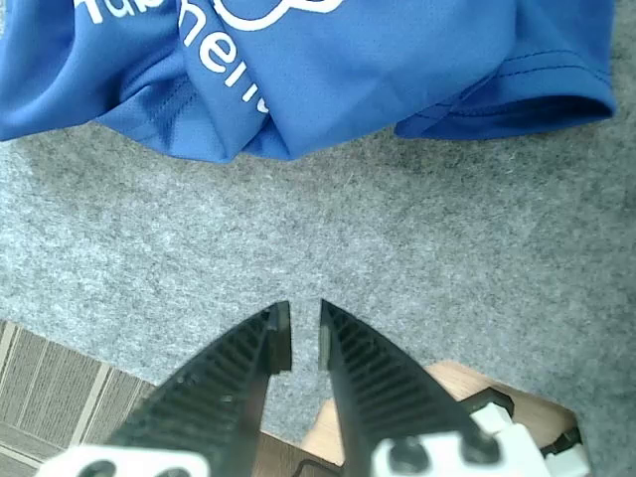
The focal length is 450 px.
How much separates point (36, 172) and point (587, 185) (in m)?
0.252

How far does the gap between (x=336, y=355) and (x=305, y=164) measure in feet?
0.364

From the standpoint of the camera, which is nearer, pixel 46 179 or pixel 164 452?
pixel 164 452

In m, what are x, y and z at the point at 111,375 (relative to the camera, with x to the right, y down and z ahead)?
(-0.485, 0.320, 1.066)

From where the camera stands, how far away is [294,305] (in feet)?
0.744

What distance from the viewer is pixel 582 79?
0.543 ft

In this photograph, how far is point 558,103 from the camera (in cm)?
18.2

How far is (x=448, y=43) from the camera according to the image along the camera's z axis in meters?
0.143

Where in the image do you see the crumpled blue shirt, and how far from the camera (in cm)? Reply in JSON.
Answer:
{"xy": [328, 70], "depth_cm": 15.4}

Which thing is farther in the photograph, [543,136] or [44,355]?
[44,355]

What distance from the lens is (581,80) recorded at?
16.5cm

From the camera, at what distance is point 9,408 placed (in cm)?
113.1

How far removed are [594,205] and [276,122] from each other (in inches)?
5.75

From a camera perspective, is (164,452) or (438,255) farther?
(438,255)

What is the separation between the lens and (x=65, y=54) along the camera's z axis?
0.163 m

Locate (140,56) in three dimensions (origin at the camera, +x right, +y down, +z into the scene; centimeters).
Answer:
(-6.7, -7.0, 17.2)

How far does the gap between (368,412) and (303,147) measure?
0.110 meters

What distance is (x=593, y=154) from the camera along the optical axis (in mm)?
195
